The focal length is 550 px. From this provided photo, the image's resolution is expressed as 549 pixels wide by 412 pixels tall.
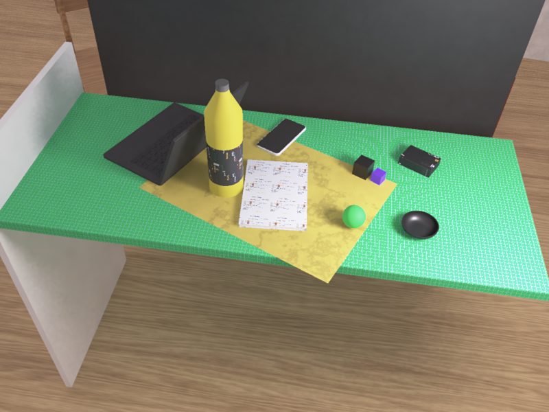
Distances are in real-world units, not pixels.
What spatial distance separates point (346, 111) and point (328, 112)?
2.48 inches

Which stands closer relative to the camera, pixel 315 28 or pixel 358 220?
pixel 358 220

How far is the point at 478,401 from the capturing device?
1.918 meters

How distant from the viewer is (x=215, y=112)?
123.1 cm

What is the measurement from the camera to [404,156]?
1495mm

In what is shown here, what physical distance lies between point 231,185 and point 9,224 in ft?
1.782

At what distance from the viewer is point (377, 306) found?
85.97 inches

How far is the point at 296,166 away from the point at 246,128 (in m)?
0.225

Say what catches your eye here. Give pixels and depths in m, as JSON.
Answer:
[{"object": "ball", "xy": [354, 216], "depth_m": 1.299}, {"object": "bowl", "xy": [420, 224], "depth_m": 1.349}, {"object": "laptop", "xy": [157, 139], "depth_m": 1.536}, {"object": "box", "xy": [419, 161], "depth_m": 1.483}]

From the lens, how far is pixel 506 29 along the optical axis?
158.5 centimetres

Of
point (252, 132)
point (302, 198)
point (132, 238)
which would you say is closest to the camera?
point (132, 238)

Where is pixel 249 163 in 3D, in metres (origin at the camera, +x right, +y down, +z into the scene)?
(-0.067, -0.115, 1.481)

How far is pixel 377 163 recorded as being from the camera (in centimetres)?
151.4

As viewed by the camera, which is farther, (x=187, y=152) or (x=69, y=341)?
(x=69, y=341)

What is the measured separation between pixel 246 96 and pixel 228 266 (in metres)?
0.765

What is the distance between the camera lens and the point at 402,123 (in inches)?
73.23

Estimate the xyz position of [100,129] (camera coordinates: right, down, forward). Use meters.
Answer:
(-0.500, -0.220, 1.580)

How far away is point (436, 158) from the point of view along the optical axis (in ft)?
4.892
